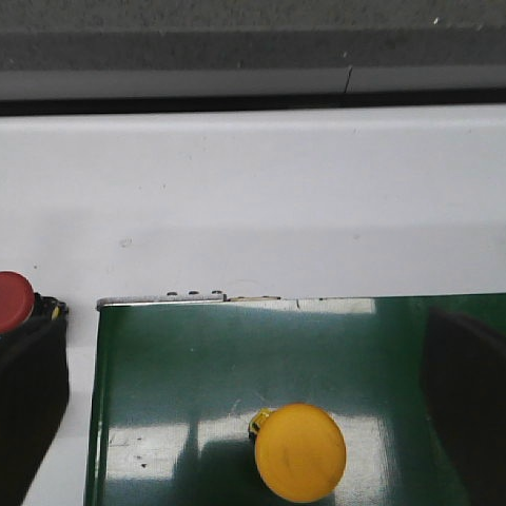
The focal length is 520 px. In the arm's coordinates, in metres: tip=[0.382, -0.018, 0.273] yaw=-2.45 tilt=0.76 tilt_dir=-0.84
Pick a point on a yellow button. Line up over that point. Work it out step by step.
Yellow button: at (300, 448)
Going straight down, the gripper lands at: (244, 422)
Error right in the picture: about 0.021 m
Error up in the picture: about -0.014 m
Picture right, in the arm's axes = (cos(yaw), sin(yaw)) = (cos(-2.45), sin(-2.45)) = (-0.770, -0.638)
Picture up, in the arm's axes = (-sin(yaw), cos(yaw)) = (0.638, -0.770)
Move = error right * picture right + error up * picture up = 0.021 * (-0.770, -0.638) + (-0.014) * (0.638, -0.770) = (-0.025, -0.003) m
Target = tip + move = (0.382, -0.018) + (-0.025, -0.003) = (0.357, -0.021) m
Distance to move = sqrt((-0.025)^2 + (-0.003)^2) = 0.025 m
Lined up already (within 0.02 m)? 0.025 >= 0.02, so no
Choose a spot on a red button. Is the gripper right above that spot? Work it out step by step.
Red button: at (3, 297)
Going straight down, the gripper lands at: (244, 422)
Error right in the picture: about -0.143 m
Error up in the picture: about 0.066 m
Picture right, in the arm's axes = (cos(yaw), sin(yaw)) = (cos(-2.45), sin(-2.45)) = (-0.770, -0.638)
Picture up, in the arm's axes = (-sin(yaw), cos(yaw)) = (0.638, -0.770)
Move = error right * picture right + error up * picture up = -0.143 * (-0.770, -0.638) + 0.066 * (0.638, -0.770) = (0.152, 0.040) m
Target = tip + move = (0.382, -0.018) + (0.152, 0.040) = (0.534, 0.022) m
Distance to move = sqrt(0.152^2 + 0.040^2) = 0.157 m
Lined up (within 0.02 m)? 0.157 >= 0.02, so no
